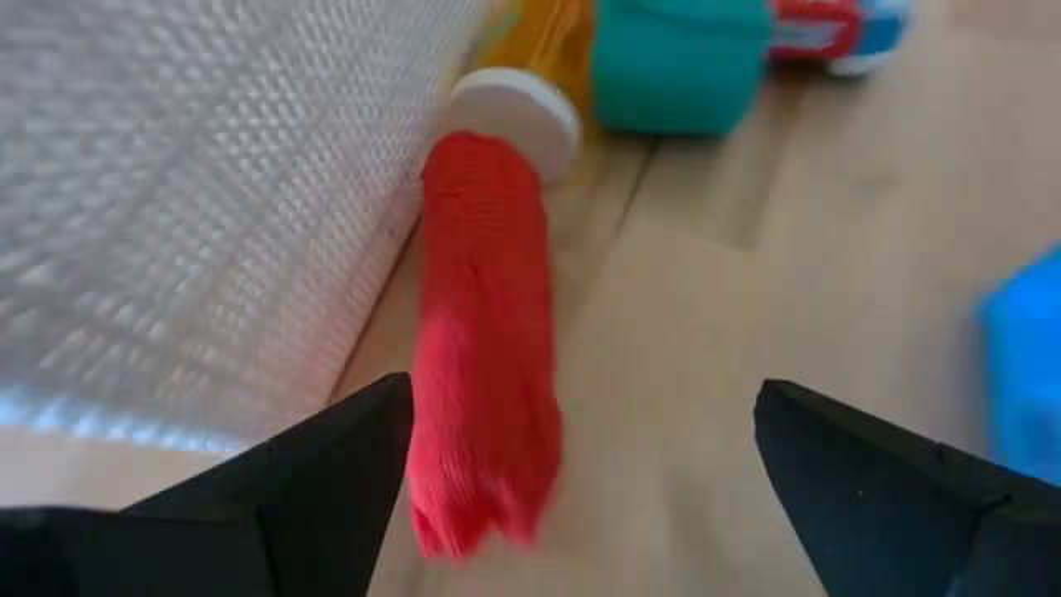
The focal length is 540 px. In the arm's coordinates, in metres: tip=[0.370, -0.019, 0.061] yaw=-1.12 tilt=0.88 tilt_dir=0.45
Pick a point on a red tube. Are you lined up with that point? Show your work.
Red tube: pixel (484, 385)
Going straight down, the gripper lands at: (571, 468)
Offset right in the image ~ -0.023 m
Offset up in the image ~ 0.011 m
Image right, in the arm's axes = (cos(yaw), sin(yaw)) = (cos(-1.12), sin(-1.12)) = (0.436, -0.900)
Image up, in the arm's axes = (-sin(yaw), cos(yaw)) = (0.900, 0.436)
Move = offset right * image right + offset up * image up = -0.023 * (0.436, -0.900) + 0.011 * (0.900, 0.436) = (0.000, 0.025) m
Target = tip + move = (0.370, -0.019) + (0.000, 0.025) = (0.370, 0.006) m
Length of the move = sqrt(0.000**2 + 0.025**2) = 0.025 m
Lined up (within 0.02 m)? 0.025 >= 0.02, so no
